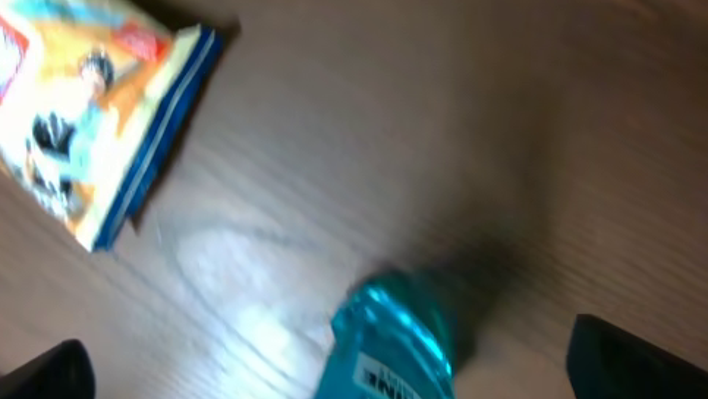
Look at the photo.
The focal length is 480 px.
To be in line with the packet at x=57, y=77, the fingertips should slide 124 mm left.
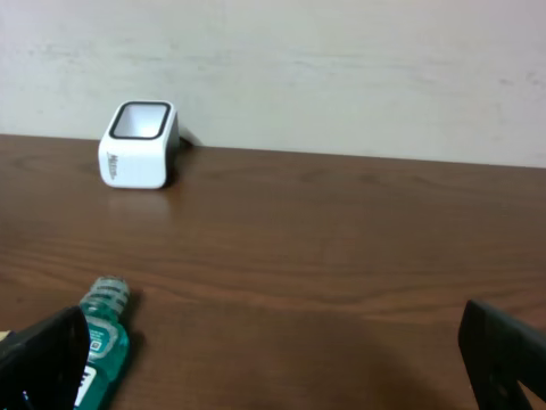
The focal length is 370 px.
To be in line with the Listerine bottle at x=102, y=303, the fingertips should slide 126 mm left.
